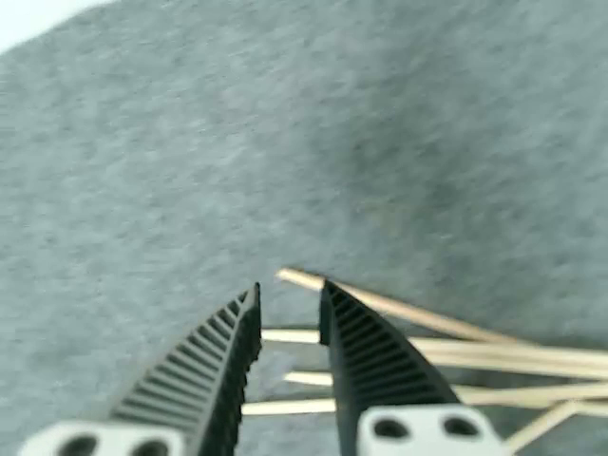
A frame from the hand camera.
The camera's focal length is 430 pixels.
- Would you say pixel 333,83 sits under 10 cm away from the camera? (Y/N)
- N
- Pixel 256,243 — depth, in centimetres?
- Around 21.8 cm
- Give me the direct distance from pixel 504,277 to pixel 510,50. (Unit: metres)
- Around 0.101 m
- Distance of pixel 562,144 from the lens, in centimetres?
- Around 19.1 cm
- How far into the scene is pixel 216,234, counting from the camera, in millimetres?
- Around 223 mm
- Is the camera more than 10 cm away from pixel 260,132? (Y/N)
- Y
